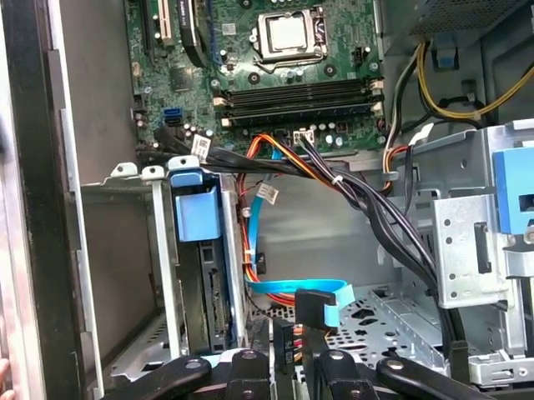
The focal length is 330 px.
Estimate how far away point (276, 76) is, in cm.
32.5
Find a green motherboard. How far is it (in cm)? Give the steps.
Pixel: (284, 68)
Endpoints: (133, 77), (380, 77)
Apparent span = 380 - 133 = 247 px
Physical span ≈ 24.5 cm
Distance from the camera = focal length * physical span / apparent span = 330 * 24.5 / 247 = 32.7 cm
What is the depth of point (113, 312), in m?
0.24
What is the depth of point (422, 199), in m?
0.27
